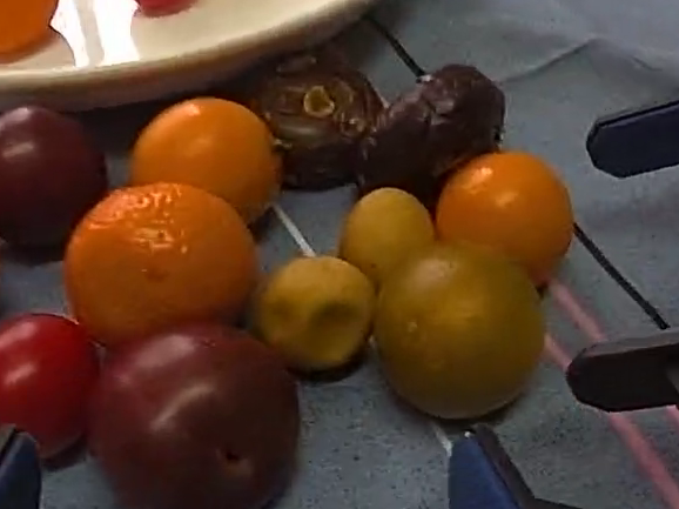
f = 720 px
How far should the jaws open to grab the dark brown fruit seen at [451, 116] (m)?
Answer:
0.023 m
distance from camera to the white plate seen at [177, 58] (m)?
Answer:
0.196 m
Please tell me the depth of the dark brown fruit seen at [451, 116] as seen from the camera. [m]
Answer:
0.175 m
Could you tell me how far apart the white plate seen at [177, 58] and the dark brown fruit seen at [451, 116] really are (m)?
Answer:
0.077 m
